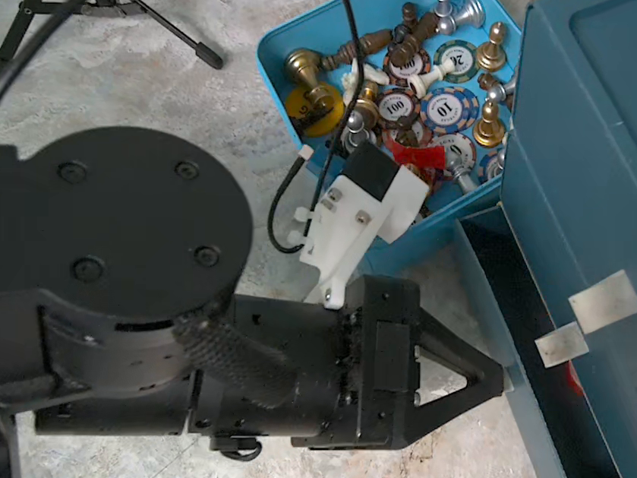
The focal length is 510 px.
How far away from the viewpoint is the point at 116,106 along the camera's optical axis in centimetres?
47.9

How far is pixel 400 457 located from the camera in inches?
12.81

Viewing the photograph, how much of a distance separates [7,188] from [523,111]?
170mm

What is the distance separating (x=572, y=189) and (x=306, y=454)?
0.245 metres

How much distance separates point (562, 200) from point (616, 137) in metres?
0.051

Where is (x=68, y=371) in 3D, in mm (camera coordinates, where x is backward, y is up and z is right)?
(-175, -37, -71)

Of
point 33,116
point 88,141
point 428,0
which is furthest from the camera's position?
point 33,116

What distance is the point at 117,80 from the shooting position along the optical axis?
0.488 metres

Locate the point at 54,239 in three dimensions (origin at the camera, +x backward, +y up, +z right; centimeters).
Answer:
(-14.9, 0.0, -6.3)

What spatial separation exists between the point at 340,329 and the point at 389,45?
0.269m

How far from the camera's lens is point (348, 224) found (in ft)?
0.818

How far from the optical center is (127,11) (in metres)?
0.505

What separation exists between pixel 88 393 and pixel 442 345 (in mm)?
162

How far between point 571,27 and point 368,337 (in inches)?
5.79

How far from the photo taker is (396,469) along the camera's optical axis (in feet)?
1.060

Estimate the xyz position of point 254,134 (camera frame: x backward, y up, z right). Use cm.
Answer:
(-43.6, 7.8, -4.4)

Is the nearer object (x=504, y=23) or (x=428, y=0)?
(x=504, y=23)

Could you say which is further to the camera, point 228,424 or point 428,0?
point 428,0

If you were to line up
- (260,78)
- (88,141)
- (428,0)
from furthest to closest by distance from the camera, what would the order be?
(260,78) → (428,0) → (88,141)

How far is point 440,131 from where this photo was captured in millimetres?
388

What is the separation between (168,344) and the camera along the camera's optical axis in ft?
0.517

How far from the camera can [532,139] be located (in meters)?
0.195

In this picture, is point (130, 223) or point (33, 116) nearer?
point (130, 223)
